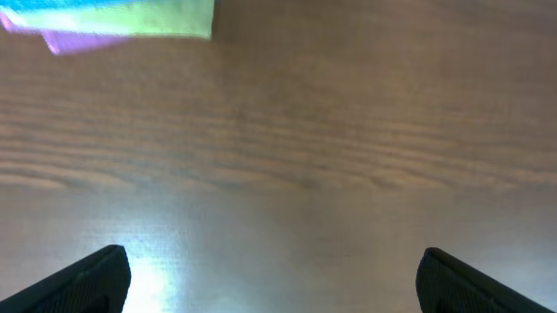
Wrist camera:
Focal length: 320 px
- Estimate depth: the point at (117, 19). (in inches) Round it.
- Close to 9 inches.
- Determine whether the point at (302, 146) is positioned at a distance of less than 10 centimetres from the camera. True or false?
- False
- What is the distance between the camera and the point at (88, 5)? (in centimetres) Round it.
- Maybe 21 centimetres.
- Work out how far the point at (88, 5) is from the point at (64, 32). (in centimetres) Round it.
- I'd say 5 centimetres.
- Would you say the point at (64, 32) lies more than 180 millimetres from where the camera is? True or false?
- True
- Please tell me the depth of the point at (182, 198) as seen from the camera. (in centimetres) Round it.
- Its depth is about 30 centimetres.
